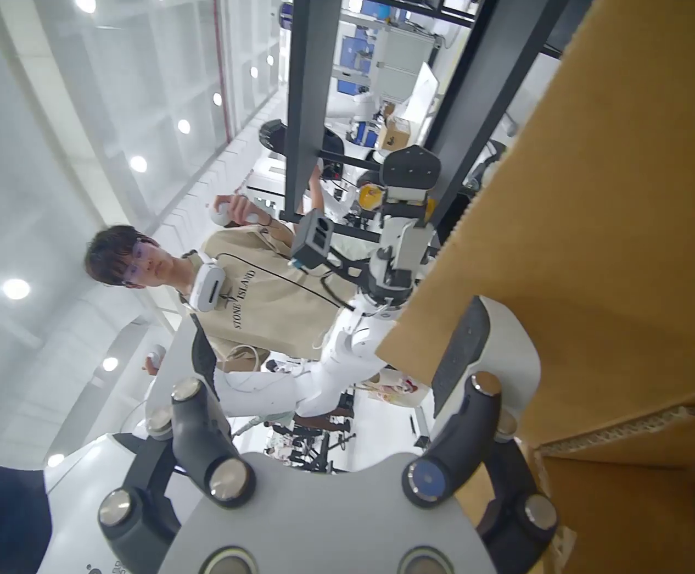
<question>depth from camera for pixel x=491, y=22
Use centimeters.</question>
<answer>roughly 51.8cm</answer>
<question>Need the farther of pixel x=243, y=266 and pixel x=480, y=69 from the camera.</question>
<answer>pixel x=243, y=266</answer>
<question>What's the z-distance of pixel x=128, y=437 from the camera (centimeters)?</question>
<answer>roughly 37.3cm</answer>
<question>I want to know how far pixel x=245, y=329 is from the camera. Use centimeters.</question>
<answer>roughly 78.7cm</answer>
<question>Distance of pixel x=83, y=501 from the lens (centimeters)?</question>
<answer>roughly 28.4cm</answer>
